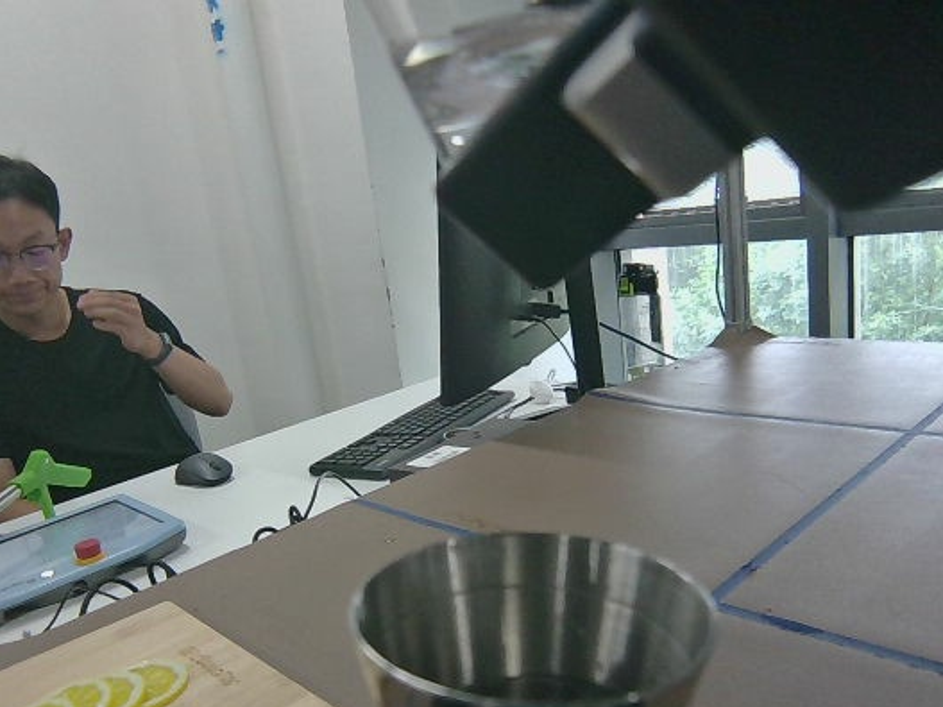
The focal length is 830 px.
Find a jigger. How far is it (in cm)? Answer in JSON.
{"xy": [534, 661], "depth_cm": 13.7}
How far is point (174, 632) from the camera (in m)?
0.58
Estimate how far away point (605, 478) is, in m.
0.81
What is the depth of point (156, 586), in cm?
70.1
